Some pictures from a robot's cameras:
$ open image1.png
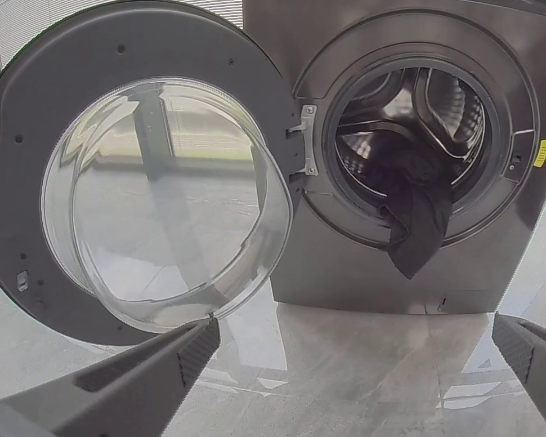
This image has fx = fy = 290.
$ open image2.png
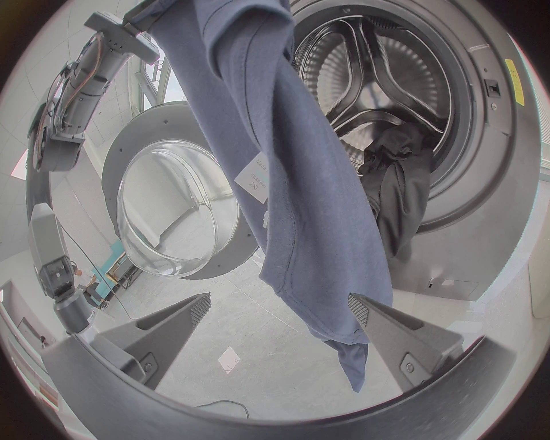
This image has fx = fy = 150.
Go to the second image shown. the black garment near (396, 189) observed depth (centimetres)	17.9
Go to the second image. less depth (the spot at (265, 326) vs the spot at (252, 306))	spot at (265, 326)
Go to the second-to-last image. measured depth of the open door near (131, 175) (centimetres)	32.0
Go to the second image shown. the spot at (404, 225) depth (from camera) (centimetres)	17.3
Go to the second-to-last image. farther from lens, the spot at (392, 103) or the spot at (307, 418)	spot at (392, 103)
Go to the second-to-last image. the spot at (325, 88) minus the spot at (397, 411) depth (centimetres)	-8.4
